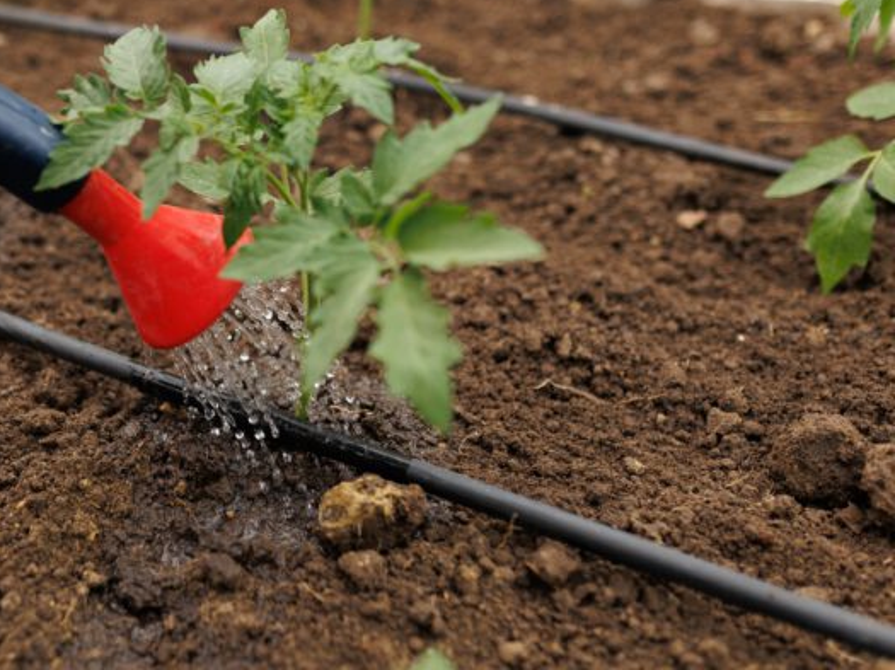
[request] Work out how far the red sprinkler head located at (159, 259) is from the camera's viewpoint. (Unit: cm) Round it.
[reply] Somewhere near 109 cm.
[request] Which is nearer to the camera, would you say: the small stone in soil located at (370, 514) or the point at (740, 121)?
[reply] Closer: the small stone in soil located at (370, 514)
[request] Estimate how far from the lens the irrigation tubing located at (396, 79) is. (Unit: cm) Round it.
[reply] Close to 153 cm.
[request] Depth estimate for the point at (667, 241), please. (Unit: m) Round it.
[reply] I'd say 1.37 m.
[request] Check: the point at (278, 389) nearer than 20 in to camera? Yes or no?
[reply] no
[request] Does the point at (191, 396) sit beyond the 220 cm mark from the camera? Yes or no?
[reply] no
